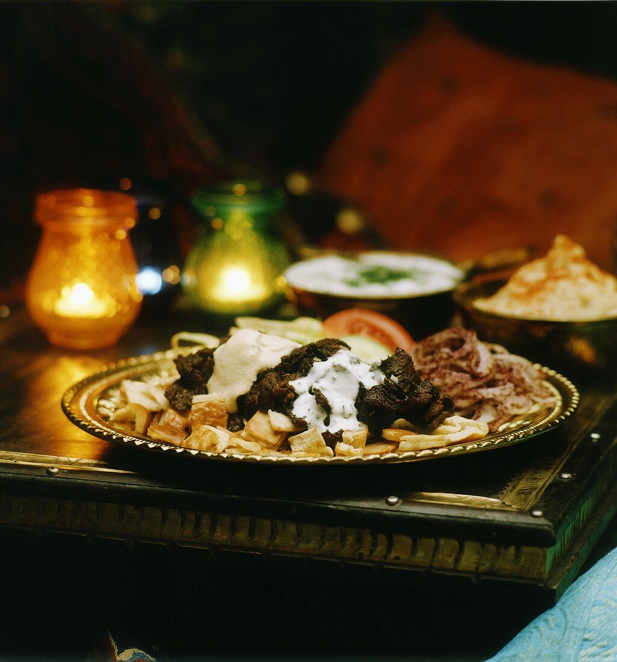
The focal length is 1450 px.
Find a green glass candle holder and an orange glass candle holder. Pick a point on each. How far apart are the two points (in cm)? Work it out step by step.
Green glass candle holder: pixel (238, 249), depth ≈ 107.8 cm
Orange glass candle holder: pixel (84, 268), depth ≈ 102.8 cm
Difference across the image ≈ 10.8 cm
Depth difference = 107.8 - 102.8 = 5.0 cm
Straight-line distance = √(difference across the image² + depth difference²) = √(10.8² + 5.0²) = 11.9 cm
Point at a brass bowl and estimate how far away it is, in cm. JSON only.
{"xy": [393, 306], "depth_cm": 99.9}
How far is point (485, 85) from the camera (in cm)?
135.6
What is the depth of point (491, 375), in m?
0.853
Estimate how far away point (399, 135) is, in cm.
139.8
